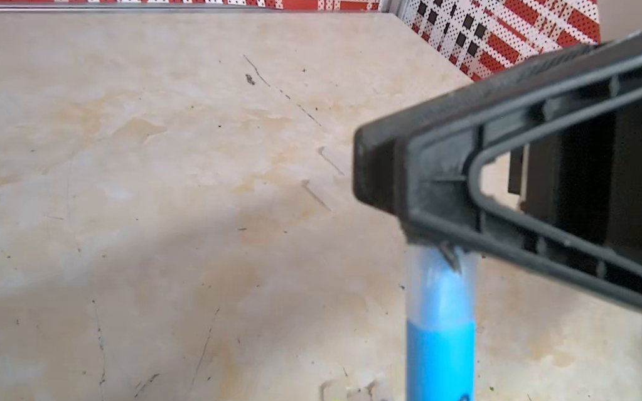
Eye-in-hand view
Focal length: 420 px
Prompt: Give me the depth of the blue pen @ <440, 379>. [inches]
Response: 3.2

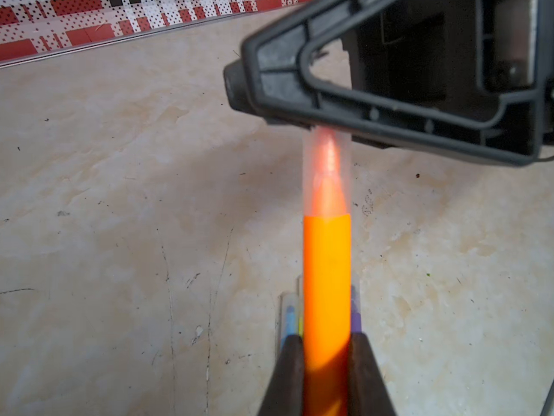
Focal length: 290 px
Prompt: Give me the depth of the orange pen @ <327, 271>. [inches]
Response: 3.0

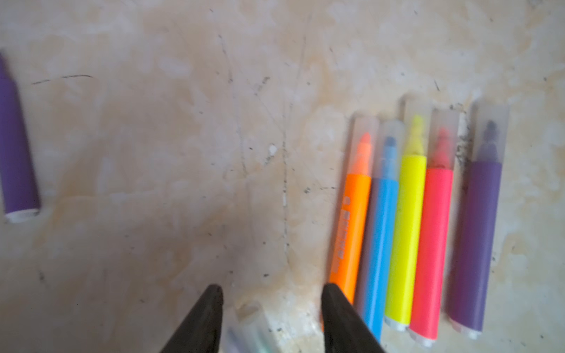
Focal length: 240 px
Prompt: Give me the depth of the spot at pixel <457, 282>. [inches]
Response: 6.1

